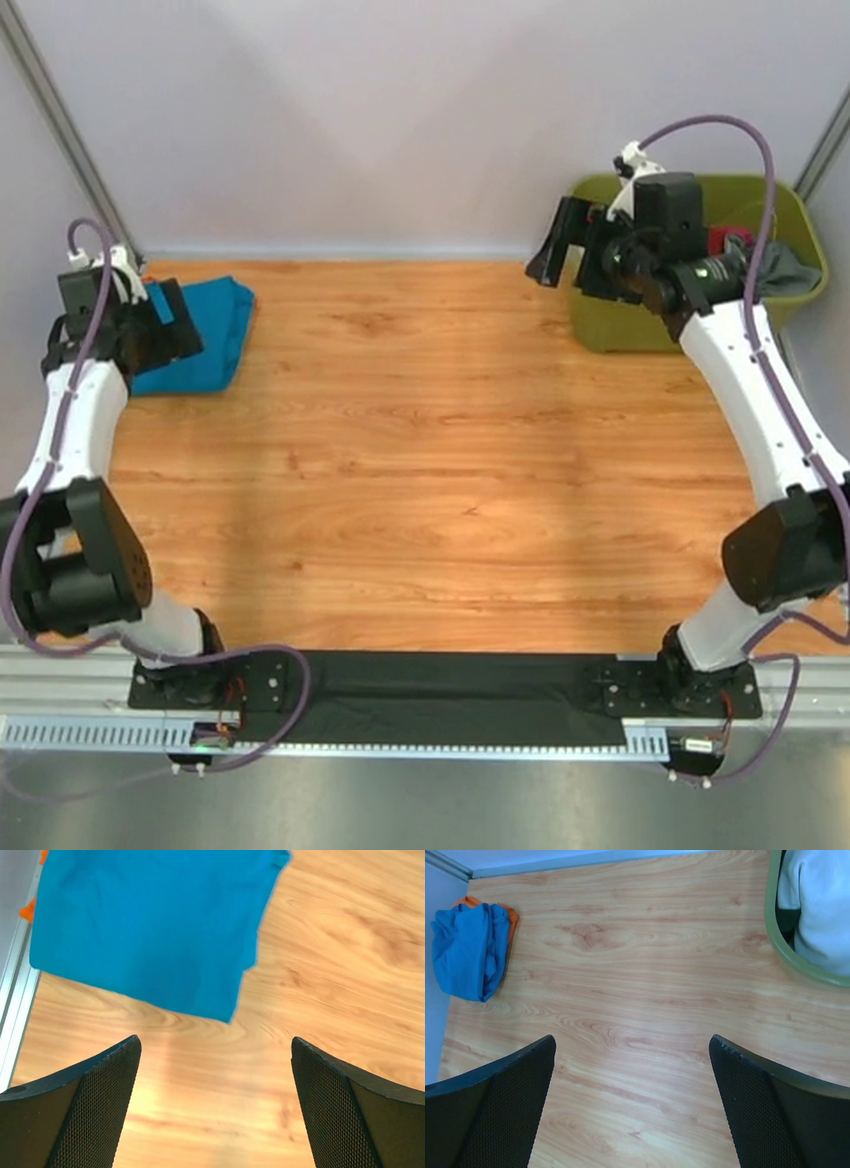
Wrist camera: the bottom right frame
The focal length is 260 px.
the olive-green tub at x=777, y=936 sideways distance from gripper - right 0.127 meters
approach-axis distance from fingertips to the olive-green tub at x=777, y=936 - 0.114 meters
